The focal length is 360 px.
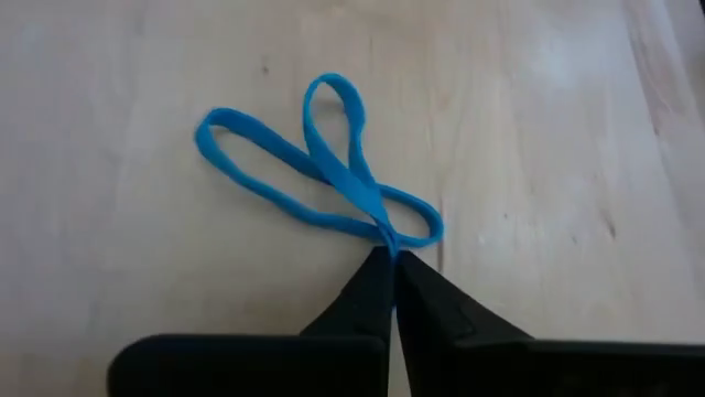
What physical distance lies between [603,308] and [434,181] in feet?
0.29

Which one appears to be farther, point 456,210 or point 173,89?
point 456,210

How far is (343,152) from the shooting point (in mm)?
116

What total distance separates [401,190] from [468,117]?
45mm

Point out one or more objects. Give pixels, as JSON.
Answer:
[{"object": "blue rubber band", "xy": [320, 175]}]

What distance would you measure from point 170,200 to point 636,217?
18.9cm

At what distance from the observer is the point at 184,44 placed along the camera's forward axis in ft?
0.35

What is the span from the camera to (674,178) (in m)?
0.18

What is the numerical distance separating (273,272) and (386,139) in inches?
2.27

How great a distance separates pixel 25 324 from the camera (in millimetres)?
79

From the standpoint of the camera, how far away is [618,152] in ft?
0.55

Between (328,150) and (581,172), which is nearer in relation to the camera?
(328,150)

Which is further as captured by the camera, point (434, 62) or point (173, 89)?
point (434, 62)

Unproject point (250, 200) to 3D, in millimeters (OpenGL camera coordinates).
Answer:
(-30, 0, -102)

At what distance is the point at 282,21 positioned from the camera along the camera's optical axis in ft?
0.39

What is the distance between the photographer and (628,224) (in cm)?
15.8

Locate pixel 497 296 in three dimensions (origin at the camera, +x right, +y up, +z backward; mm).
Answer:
(50, -33, -124)

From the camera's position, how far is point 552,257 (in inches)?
5.42
